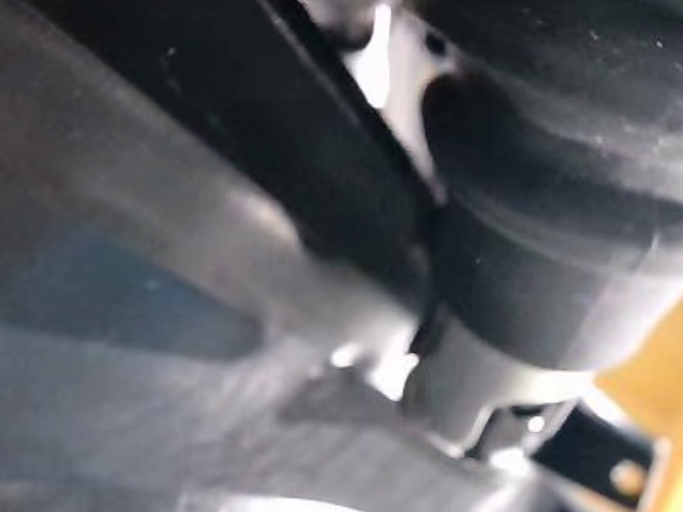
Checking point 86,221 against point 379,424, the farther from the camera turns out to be point 379,424.
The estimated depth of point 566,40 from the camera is 2 inches.
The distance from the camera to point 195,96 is 3 inches.
